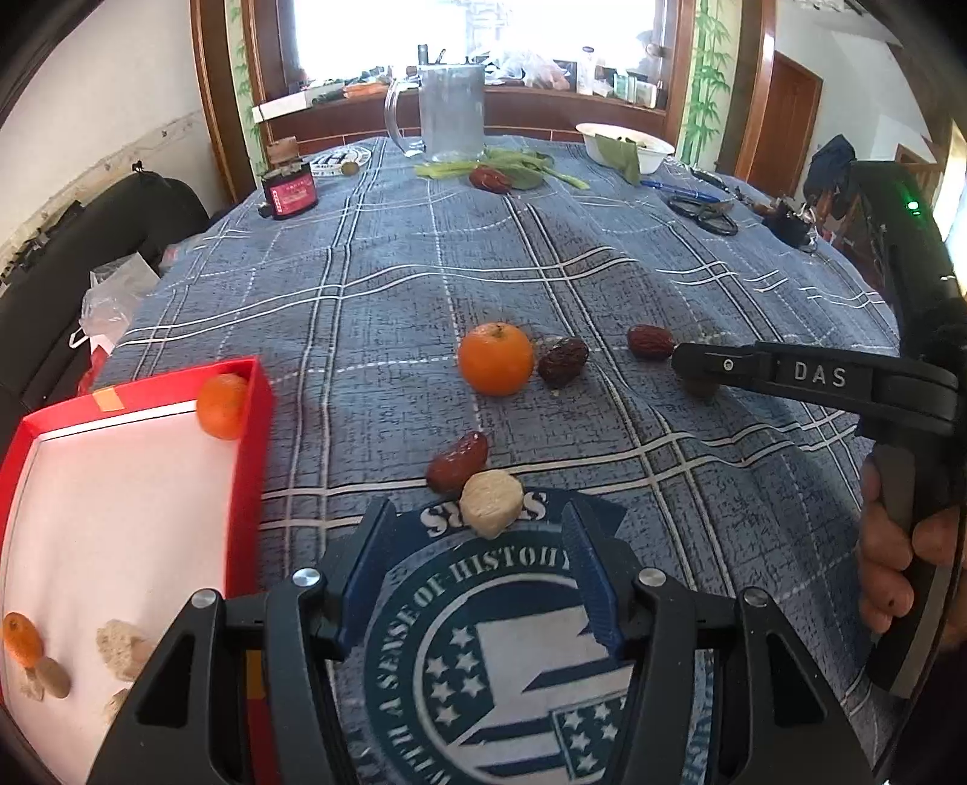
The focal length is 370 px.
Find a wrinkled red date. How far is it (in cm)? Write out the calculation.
Pixel: (457, 461)
Endpoints: (431, 489), (486, 437)
Span in the image = √((486 − 431)² + (489 − 437)²) = 76 px
Real span ≈ 3.1 cm
Depth = focal length × real span / span in the image = 370 × 3.1 / 76 = 15.1 cm
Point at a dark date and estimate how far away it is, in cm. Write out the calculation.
Pixel: (563, 360)
Endpoints: (545, 380), (583, 342)
Span in the image = √((583 − 545)² + (380 − 342)²) = 54 px
Real span ≈ 2.6 cm
Depth = focal length × real span / span in the image = 370 × 2.6 / 54 = 17.8 cm
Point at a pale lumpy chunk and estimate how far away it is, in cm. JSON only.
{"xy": [491, 503], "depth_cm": 13.1}
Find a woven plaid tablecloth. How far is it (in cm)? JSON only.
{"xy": [392, 290], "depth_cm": 23.1}
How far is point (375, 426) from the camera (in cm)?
16.6
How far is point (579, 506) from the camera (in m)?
0.106
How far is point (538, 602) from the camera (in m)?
0.120
